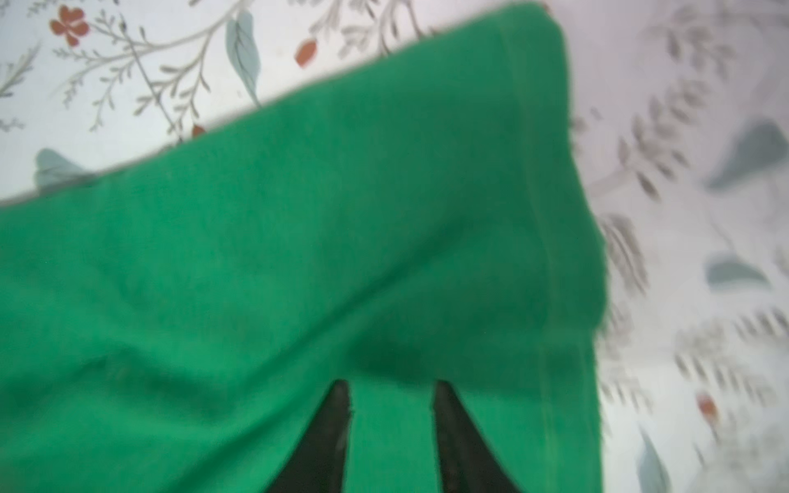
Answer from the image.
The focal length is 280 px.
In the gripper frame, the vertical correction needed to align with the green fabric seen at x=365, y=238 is 42mm up.
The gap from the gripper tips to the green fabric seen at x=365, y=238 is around 52mm.
